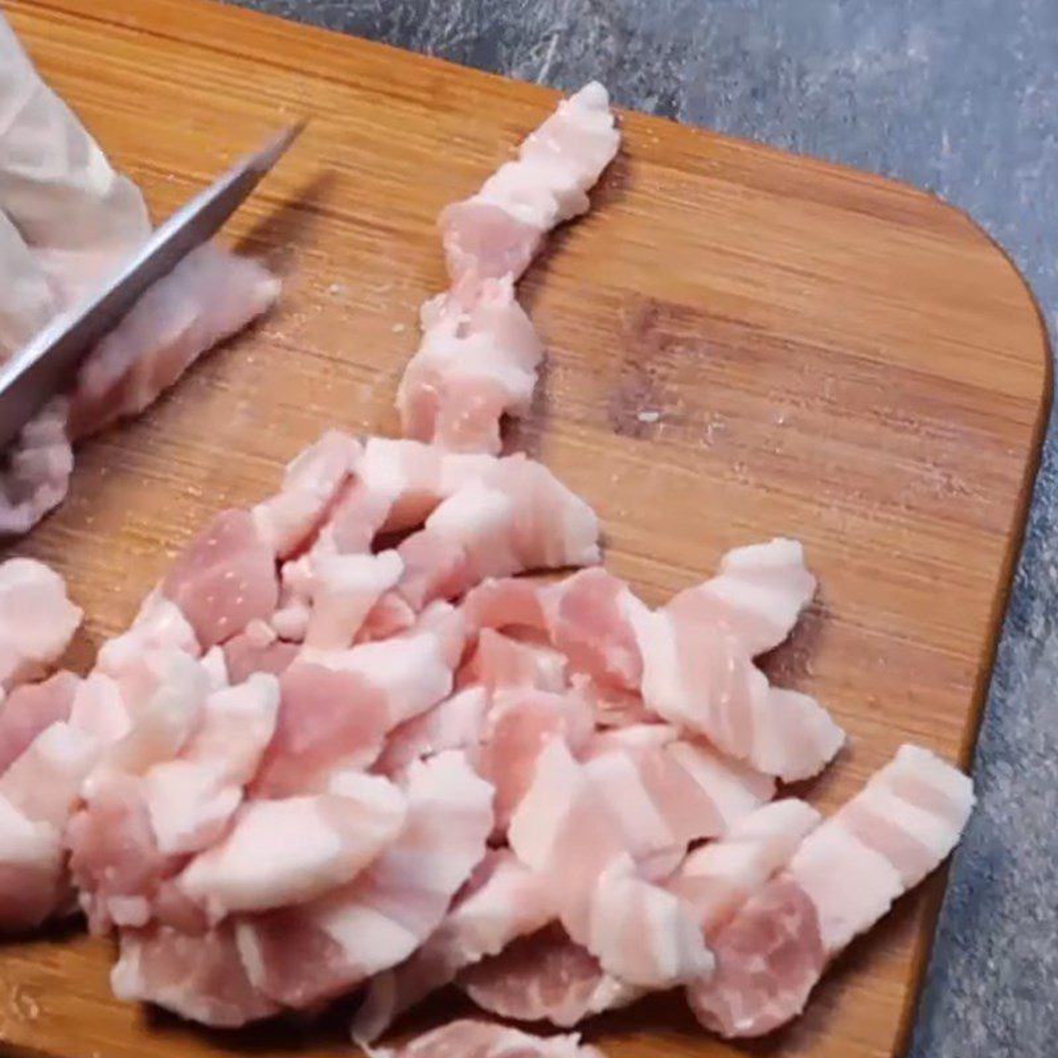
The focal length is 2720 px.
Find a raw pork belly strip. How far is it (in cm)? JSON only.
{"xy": [487, 274], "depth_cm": 50.2}
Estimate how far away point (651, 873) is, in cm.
44.0
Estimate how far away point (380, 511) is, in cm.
46.6
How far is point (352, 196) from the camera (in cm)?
51.8
